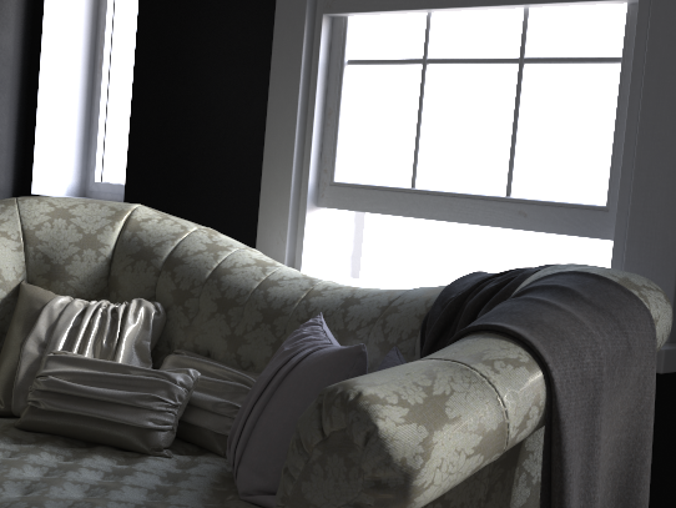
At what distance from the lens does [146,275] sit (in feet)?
12.7

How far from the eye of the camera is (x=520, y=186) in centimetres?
360

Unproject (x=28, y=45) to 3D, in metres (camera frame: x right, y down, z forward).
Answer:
(-1.57, -1.06, 5.90)

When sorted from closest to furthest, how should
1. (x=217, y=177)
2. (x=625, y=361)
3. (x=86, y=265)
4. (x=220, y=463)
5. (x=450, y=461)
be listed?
(x=450, y=461) → (x=625, y=361) → (x=220, y=463) → (x=86, y=265) → (x=217, y=177)

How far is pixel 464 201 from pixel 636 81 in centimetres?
77

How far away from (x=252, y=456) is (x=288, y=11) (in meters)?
2.03

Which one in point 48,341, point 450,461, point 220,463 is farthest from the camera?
point 48,341

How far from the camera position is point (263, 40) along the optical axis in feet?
15.1

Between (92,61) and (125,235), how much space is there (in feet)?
7.72

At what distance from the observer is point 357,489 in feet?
5.87

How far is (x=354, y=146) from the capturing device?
164 inches

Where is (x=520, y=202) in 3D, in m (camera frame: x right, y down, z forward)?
(0.60, -0.17, 3.57)

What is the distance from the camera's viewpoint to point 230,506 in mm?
2762

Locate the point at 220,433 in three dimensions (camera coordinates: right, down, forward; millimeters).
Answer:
(-339, 522, 3257)

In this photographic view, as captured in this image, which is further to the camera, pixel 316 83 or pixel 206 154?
pixel 206 154

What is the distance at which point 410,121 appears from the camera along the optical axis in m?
3.96

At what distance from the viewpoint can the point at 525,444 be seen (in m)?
2.24

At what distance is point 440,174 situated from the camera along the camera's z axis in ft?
12.6

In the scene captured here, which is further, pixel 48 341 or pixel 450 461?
pixel 48 341

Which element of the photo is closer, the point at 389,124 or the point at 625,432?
the point at 625,432

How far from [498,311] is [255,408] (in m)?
0.98

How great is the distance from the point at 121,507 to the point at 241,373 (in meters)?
0.73

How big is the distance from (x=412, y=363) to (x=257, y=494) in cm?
101
